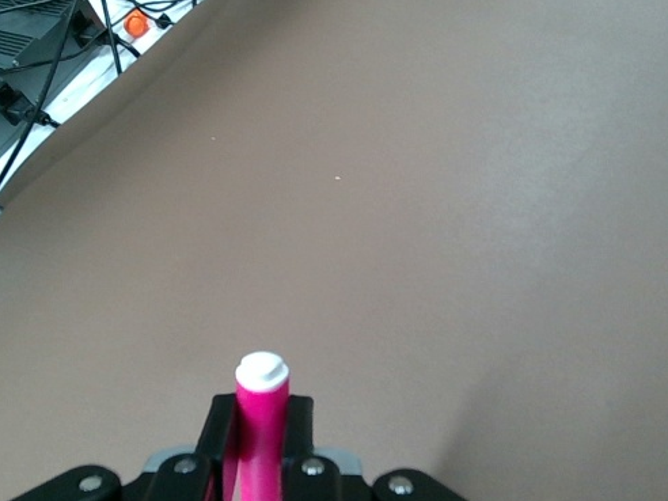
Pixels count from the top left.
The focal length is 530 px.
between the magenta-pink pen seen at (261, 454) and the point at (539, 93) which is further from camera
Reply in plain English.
The point at (539, 93) is further.
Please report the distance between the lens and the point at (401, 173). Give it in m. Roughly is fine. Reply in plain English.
0.41 m or so.
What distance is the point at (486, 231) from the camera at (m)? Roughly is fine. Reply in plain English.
0.37 m or so.
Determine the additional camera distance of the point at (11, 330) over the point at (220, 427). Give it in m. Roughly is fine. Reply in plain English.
My estimate is 0.27 m.
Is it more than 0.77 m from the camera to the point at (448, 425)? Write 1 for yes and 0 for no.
0
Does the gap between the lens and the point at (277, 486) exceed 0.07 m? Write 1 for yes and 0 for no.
1
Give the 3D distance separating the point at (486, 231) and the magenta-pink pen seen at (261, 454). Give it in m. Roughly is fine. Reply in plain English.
approx 0.26 m
